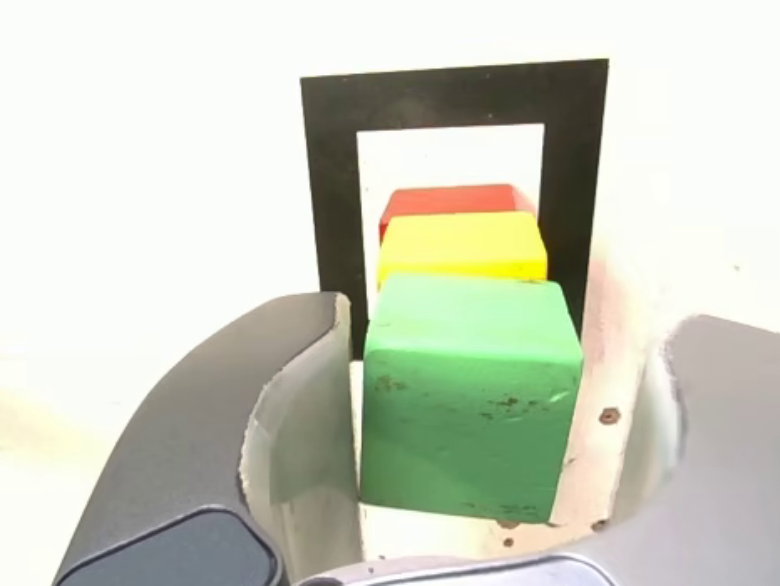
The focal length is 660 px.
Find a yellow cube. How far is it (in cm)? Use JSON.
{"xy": [472, 243], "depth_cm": 16.7}
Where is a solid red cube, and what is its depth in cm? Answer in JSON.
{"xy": [484, 196], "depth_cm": 21.3}
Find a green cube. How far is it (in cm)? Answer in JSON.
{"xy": [472, 360], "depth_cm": 11.6}
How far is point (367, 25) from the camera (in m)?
0.21
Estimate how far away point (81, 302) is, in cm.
27.5
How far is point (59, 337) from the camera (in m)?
0.29
